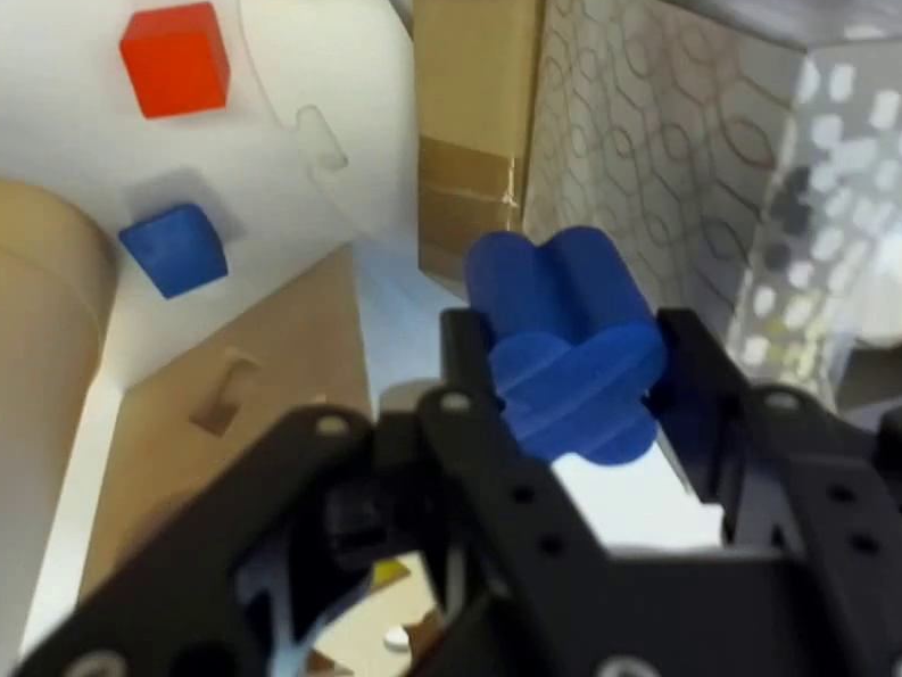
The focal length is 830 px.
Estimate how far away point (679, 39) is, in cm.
18.3
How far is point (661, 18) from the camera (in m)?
0.190
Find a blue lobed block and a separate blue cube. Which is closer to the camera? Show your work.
Blue lobed block: pixel (578, 404), depth ≈ 15.5 cm
Separate blue cube: pixel (178, 249), depth ≈ 33.0 cm
Compare the depths: 15.5 < 33.0
Answer: blue lobed block
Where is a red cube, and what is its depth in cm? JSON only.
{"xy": [178, 63], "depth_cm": 27.7}
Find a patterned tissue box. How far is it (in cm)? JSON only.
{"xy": [703, 141], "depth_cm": 17.8}
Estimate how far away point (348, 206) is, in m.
0.351
